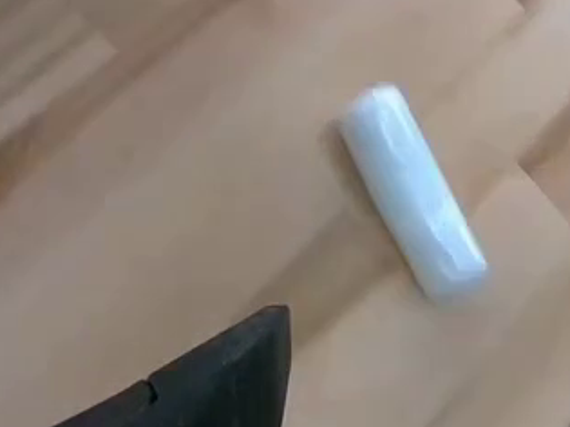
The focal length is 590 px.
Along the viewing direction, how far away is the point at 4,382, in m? 0.20m.
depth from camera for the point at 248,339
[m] 0.09m.
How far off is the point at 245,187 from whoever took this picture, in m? 0.22m.
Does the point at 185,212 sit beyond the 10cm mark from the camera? Yes.
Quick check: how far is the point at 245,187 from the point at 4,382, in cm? 10cm.
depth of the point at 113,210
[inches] 8in.
